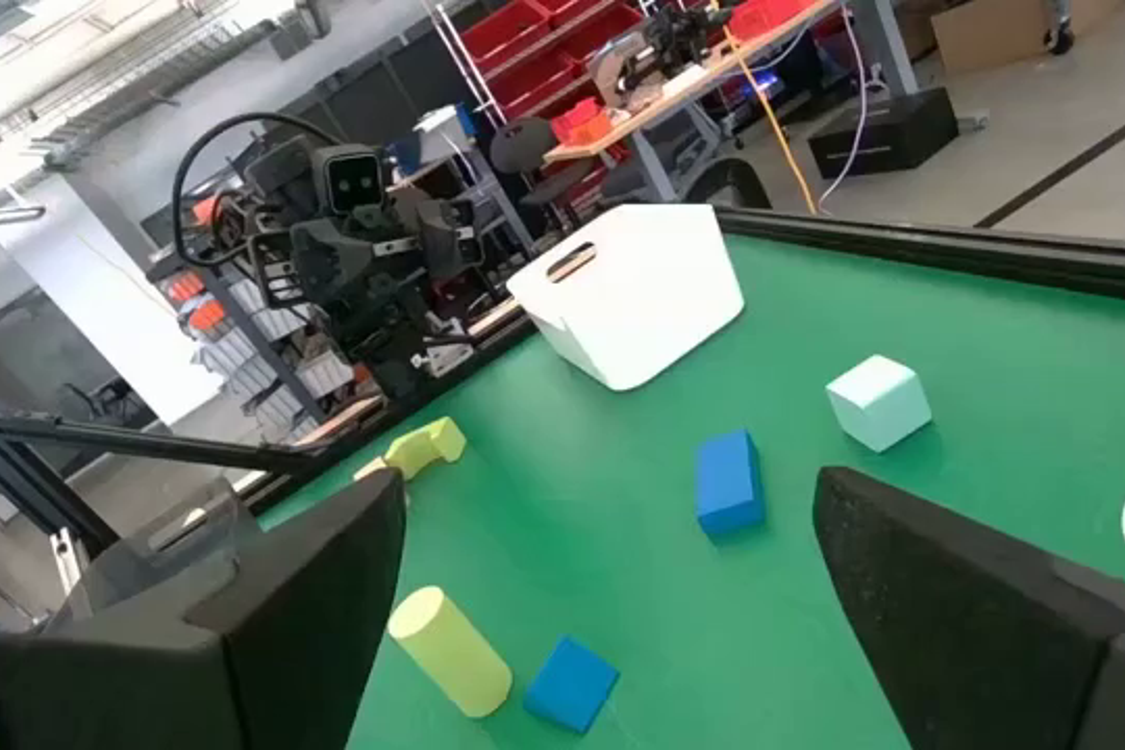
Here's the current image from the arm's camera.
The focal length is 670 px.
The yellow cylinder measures 3 centimetres across.
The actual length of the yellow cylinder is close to 6 centimetres.
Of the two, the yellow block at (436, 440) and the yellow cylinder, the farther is the yellow block.
